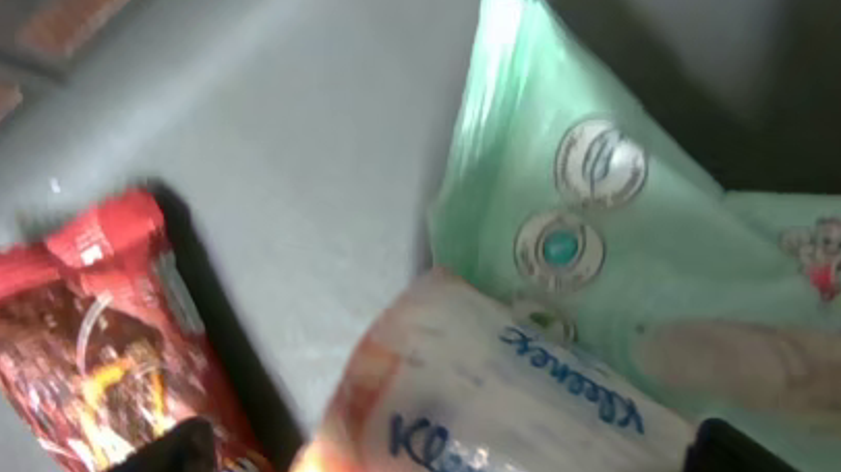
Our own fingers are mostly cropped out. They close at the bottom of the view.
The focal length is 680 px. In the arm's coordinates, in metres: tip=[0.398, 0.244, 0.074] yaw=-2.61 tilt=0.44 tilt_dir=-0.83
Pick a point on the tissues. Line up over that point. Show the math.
Tissues: at (477, 446)
Going straight down, the gripper lands at: (442, 456)
Gap right in the image: about 0.006 m
Gap up in the image: about 0.002 m
Image right, in the arm's axes = (cos(yaw), sin(yaw)) = (cos(-2.61), sin(-2.61)) = (-0.862, -0.507)
Image up, in the arm's axes = (-sin(yaw), cos(yaw)) = (0.507, -0.862)
Move = gap right * image right + gap up * image up = 0.006 * (-0.862, -0.507) + 0.002 * (0.507, -0.862) = (-0.004, -0.005) m
Goal = tip + move = (0.398, 0.244) + (-0.004, -0.005) = (0.394, 0.239) m
Distance to move = sqrt((-0.004)^2 + (-0.005)^2) = 0.006 m
Lined up before the move (within 0.02 m)? 0.006 < 0.02, so yes
